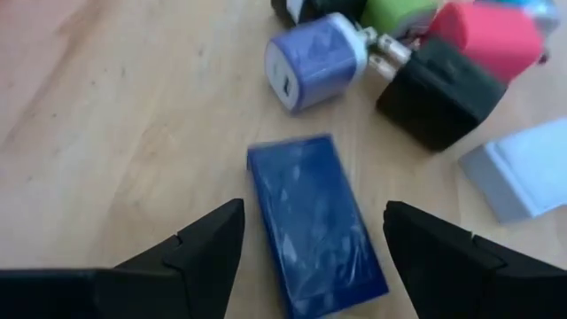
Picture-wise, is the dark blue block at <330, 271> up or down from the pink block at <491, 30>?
down
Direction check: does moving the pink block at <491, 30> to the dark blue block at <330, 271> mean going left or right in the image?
left
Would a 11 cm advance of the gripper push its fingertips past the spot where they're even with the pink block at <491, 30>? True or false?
true
